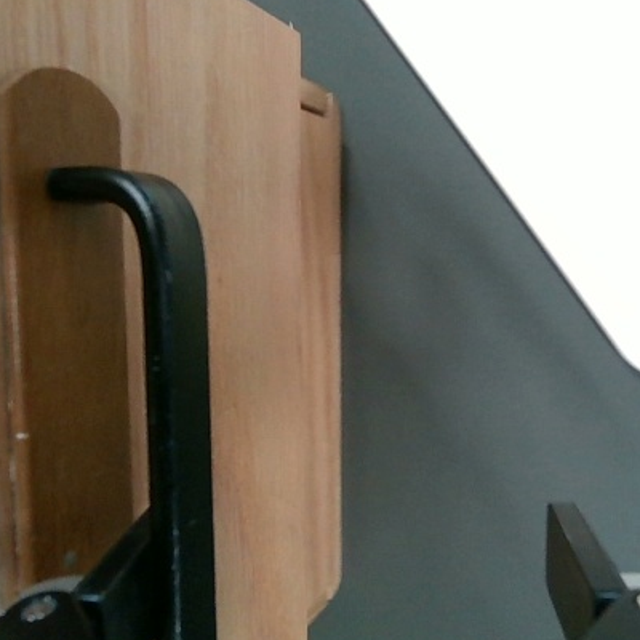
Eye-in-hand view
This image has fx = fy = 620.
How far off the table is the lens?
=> 14.5 inches
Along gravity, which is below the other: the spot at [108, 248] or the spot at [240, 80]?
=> The spot at [240, 80]
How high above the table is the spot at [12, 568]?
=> 11.4 inches
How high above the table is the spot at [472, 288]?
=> 0.0 inches
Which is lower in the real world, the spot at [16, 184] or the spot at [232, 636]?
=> The spot at [232, 636]
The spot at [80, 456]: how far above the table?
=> 10.7 inches
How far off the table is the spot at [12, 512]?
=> 11.3 inches
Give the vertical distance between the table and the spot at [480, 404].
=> 0.0 inches
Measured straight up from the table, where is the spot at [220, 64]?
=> 8.3 inches
